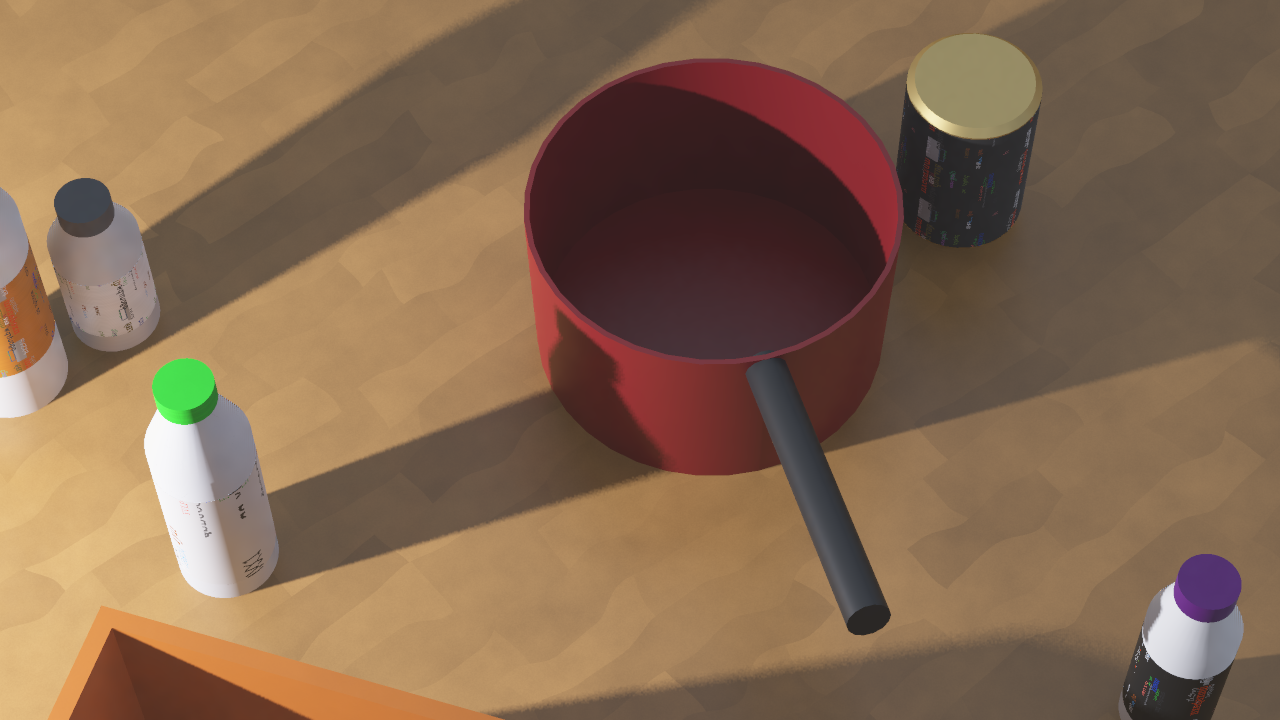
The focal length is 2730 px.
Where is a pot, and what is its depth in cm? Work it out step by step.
Pixel: (719, 267)
Edges: (537, 338), (881, 349)
Size in pixels = √((881 − 537)² + (349 − 338)²) = 344 px
Actual size ≈ 18.5 cm
Depth = focal length × actual size / size in pixels = 2730 × 18.5 / 344 = 146.8 cm
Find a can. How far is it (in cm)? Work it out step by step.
Pixel: (967, 138)
Edges: (951, 247), (982, 34)
Size in pixels = √((982 − 951)² + (247 − 34)²) = 215 px
Actual size ≈ 12.6 cm
Depth = focal length × actual size / size in pixels = 2730 × 12.6 / 215 = 160.0 cm
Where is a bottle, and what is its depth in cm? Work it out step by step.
Pixel: (102, 267)
Edges: (57, 277), (145, 251)
Size in pixels = √((145 − 57)² + (277 − 251)²) = 92 px
Actual size ≈ 4.9 cm
Depth = focal length × actual size / size in pixels = 2730 × 4.9 / 92 = 145.4 cm
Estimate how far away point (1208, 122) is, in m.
1.612
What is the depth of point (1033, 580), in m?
1.445
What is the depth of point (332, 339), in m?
1.531
